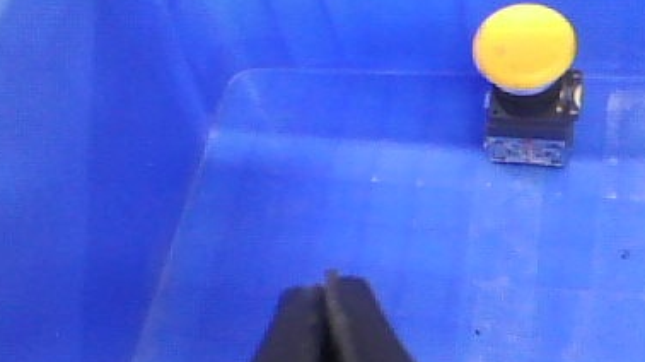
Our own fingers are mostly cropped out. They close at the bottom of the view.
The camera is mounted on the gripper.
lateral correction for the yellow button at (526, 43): Right.
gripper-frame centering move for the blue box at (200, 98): 0.056 metres left and 0.062 metres down.
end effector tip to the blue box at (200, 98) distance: 0.297 metres.
